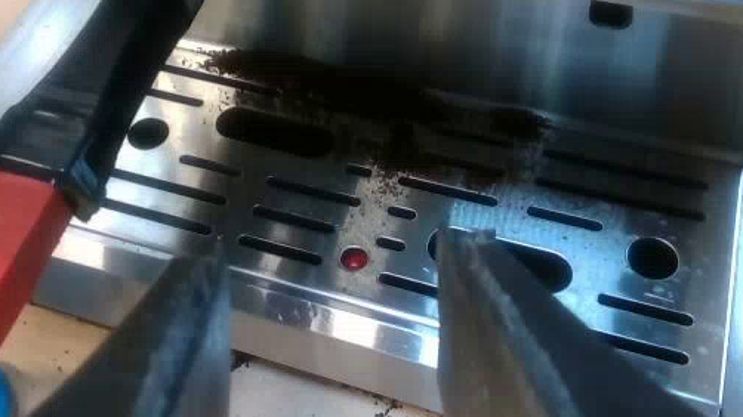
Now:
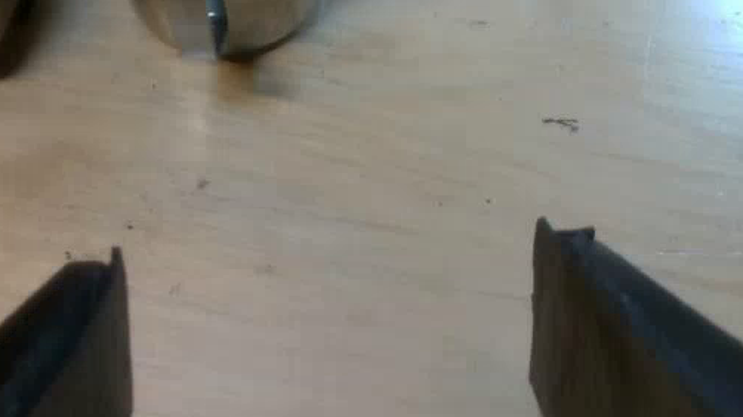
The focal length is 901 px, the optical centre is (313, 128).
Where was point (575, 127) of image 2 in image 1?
out of view
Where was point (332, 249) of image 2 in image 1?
out of view
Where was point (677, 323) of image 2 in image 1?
on the gripper
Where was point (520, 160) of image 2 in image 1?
out of view
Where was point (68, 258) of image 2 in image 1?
out of view
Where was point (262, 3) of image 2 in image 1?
out of view
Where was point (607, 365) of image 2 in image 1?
on the gripper
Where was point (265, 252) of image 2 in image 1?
out of view
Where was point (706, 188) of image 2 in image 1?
out of view
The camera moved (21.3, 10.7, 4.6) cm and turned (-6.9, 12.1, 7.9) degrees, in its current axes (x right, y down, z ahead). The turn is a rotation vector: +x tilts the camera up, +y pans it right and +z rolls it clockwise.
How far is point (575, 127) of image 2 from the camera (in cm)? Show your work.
In image 1: out of view, so can't triangulate
Depth by eye ≈ 32.6 cm
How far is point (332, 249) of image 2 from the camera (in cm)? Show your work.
In image 1: out of view, so can't triangulate
Depth by eye ≈ 30.0 cm
